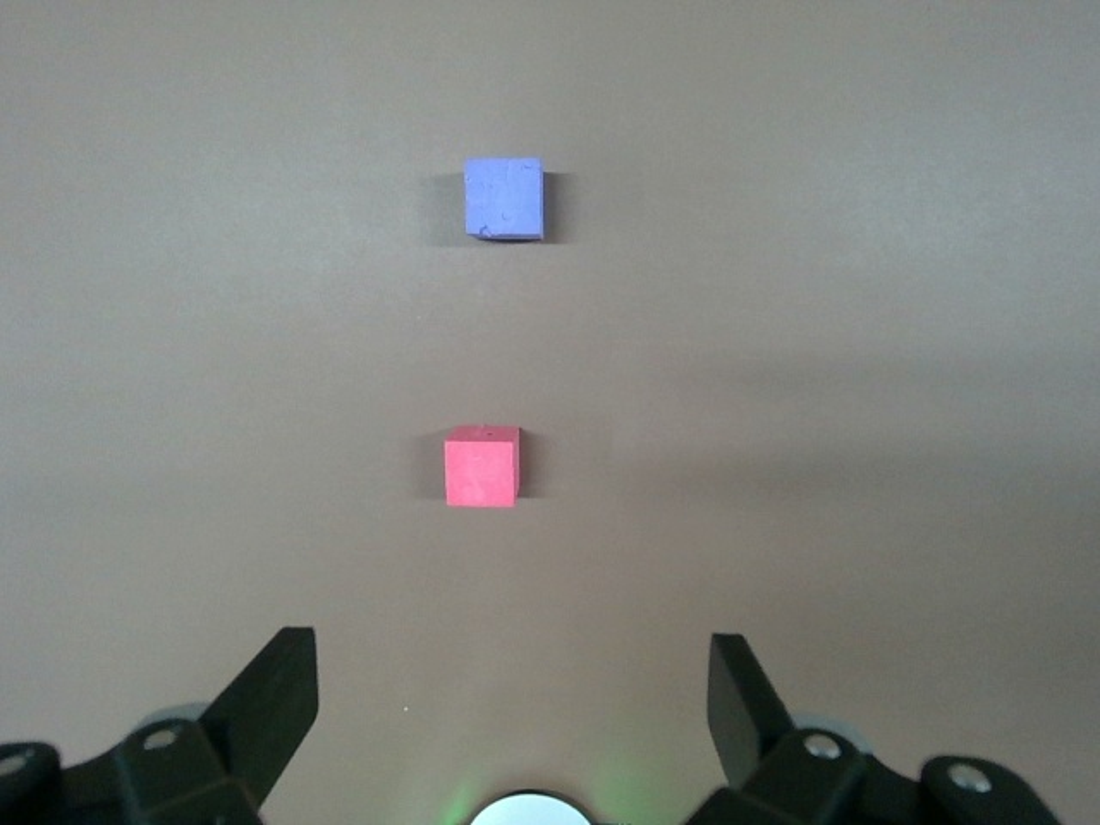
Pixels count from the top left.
[INFO] spatial distance the purple cube at pixel (504, 196) to the red cube at pixel (483, 468): 227 millimetres
[INFO] width (the red cube at pixel (483, 468)): 66 millimetres
[INFO] gripper opening for the purple cube at pixel (504, 196): 64 millimetres
